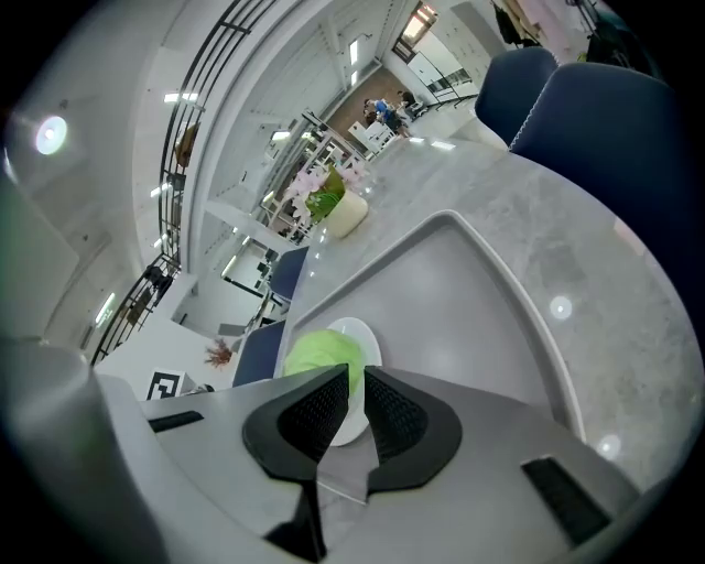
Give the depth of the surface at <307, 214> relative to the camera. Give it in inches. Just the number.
15.0
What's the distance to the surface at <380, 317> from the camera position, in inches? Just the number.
7.8
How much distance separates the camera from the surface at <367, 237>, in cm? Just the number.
35.6
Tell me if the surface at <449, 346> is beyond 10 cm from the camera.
yes
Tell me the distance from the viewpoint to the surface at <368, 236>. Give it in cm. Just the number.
35.5
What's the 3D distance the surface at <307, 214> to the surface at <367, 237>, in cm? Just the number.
16.0
